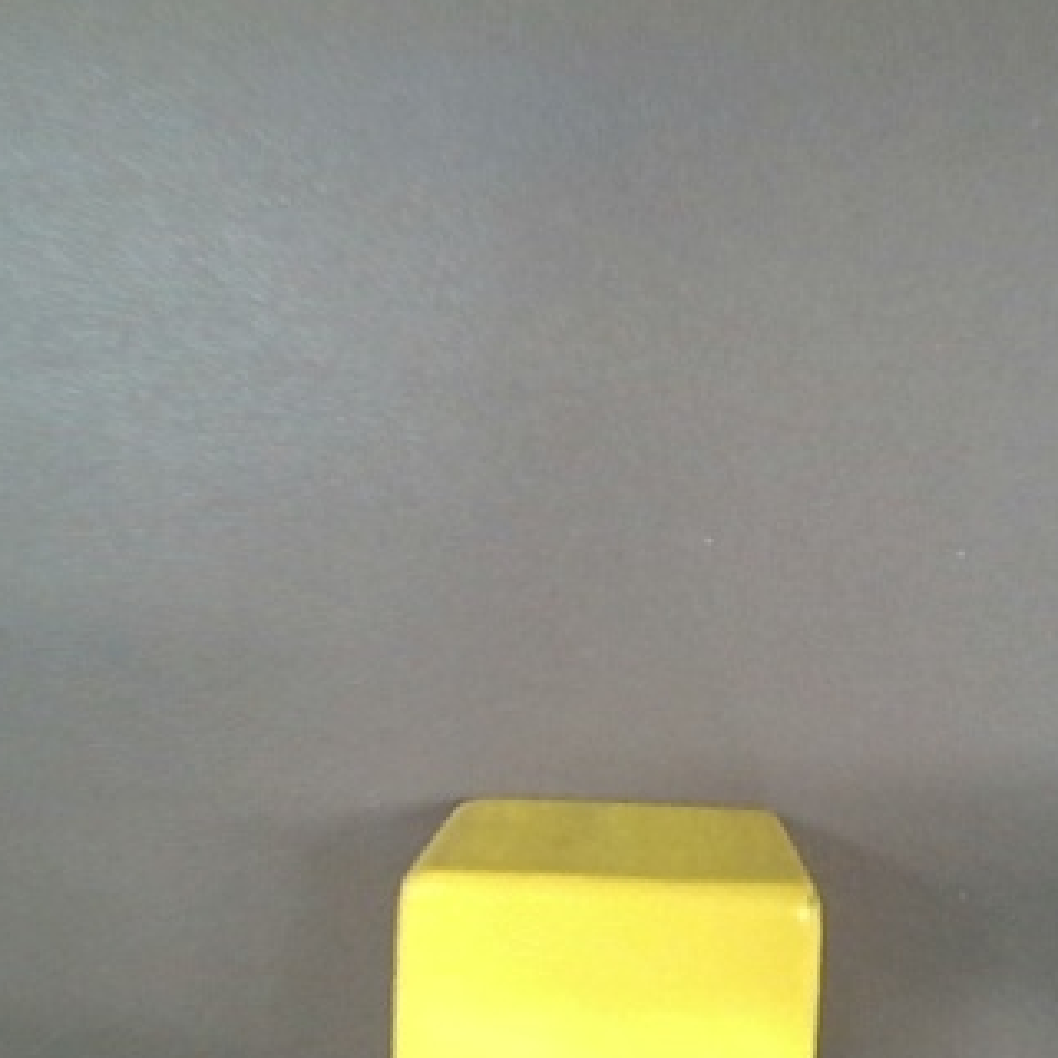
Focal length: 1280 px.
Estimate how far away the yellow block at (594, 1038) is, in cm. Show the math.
Physical size ≈ 4.9 cm
Endpoints: (393, 1029), (816, 1048)
Size in pixels = √((816 − 393)² + (1048 − 1029)²) = 423 px
Depth = focal length × physical size ÷ size in pixels = 1280 × 4.9 ÷ 423 = 14.8 cm
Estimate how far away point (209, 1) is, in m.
0.184
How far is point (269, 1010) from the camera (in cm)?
20.0
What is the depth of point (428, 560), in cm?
19.2
